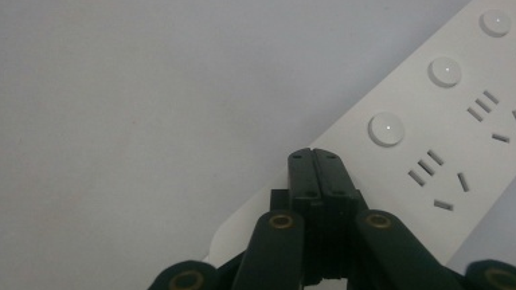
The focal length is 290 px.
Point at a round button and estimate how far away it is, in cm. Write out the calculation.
Location: (384, 125)
Edge pixels: (373, 117), (398, 142)
Apparent size = √((398 − 373)² + (142 − 117)²) = 35 px
Physical size ≈ 1.4 cm
Depth = focal length × physical size ÷ apparent size = 290 × 1.4 ÷ 35 = 11.6 cm
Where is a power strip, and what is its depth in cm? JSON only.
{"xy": [438, 138], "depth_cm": 11.9}
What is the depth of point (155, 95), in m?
0.149
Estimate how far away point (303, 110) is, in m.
0.153
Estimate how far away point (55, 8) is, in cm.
16.0
